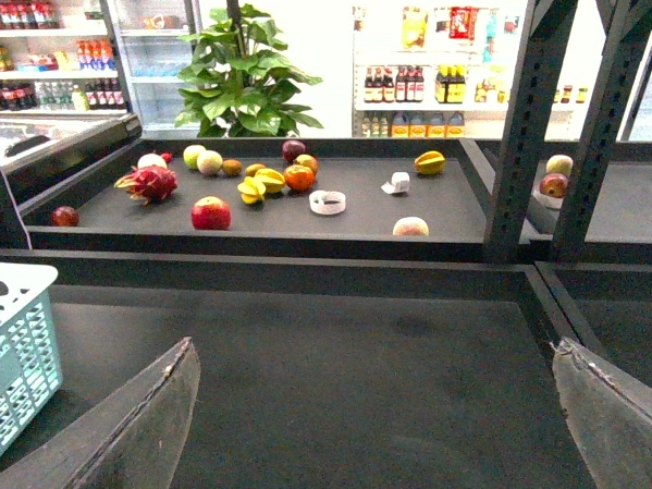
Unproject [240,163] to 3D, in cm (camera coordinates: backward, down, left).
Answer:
(-146.3, -27.0, 28.8)

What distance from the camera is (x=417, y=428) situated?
1.887 feet

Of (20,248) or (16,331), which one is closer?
(16,331)

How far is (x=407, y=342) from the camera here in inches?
28.04

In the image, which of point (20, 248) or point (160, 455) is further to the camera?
point (20, 248)

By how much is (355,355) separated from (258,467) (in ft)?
0.749

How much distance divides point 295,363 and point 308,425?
116 mm

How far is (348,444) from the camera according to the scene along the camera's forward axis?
21.95 inches

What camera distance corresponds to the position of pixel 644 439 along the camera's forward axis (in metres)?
0.072

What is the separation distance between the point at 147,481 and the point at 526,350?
0.712 meters

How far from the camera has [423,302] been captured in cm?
79.7

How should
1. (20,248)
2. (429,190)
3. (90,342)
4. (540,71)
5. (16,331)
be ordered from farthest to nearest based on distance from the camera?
(429,190), (20,248), (90,342), (540,71), (16,331)

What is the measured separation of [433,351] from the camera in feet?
2.274

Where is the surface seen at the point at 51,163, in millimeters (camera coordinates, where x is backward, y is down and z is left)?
(-1221, -226, 771)

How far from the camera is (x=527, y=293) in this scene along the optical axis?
2.455 feet

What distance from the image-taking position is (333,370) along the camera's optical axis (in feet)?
2.183

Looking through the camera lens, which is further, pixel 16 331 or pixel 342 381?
pixel 342 381

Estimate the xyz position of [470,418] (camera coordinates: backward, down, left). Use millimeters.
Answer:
(-583, 238, -198)

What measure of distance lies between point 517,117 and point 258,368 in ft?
1.860

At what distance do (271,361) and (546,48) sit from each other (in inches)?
24.68

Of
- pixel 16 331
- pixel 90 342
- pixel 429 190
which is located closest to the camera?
pixel 16 331

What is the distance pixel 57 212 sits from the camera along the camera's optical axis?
1068mm
